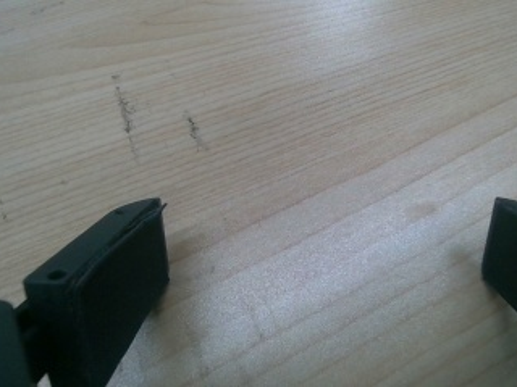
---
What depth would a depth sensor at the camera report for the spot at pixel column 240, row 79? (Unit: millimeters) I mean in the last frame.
About 133 mm.

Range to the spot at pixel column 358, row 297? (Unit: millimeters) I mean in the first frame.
About 93 mm.

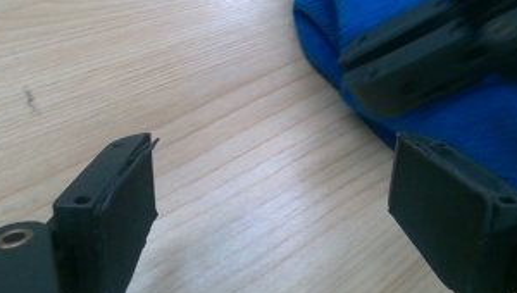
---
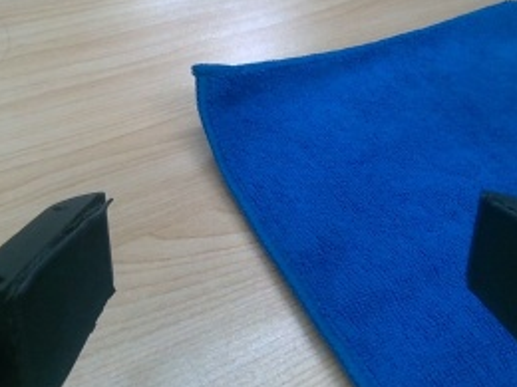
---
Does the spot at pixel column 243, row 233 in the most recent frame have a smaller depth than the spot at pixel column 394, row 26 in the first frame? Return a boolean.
False

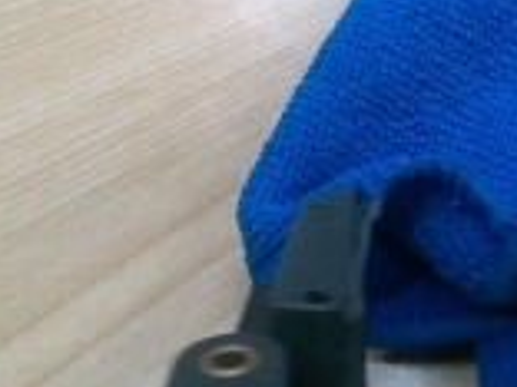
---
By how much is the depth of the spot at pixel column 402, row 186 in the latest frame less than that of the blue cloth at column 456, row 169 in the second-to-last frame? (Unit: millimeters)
121 mm.

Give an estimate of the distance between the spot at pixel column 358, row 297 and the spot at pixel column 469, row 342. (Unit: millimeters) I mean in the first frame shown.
About 30 mm.

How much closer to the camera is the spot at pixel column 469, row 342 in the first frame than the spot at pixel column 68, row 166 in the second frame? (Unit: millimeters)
58 mm.

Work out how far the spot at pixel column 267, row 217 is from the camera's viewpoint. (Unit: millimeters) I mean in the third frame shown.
About 186 mm.

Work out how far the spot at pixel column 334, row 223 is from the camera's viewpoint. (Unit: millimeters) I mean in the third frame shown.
About 190 mm.

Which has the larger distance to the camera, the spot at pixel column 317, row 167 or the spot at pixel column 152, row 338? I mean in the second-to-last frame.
The spot at pixel column 317, row 167.

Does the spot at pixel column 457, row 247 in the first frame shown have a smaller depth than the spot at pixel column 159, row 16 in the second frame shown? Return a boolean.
True

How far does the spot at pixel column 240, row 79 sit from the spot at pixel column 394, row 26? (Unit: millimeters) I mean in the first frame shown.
About 69 mm.

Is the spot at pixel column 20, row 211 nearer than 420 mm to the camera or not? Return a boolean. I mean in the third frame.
True

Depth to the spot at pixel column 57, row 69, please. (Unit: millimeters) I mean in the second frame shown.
About 168 mm.

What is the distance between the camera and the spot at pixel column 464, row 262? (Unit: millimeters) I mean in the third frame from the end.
About 72 mm.

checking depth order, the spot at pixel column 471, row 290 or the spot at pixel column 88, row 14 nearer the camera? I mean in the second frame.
The spot at pixel column 471, row 290.

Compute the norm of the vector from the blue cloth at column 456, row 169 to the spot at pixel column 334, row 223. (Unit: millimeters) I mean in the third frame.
About 76 mm.

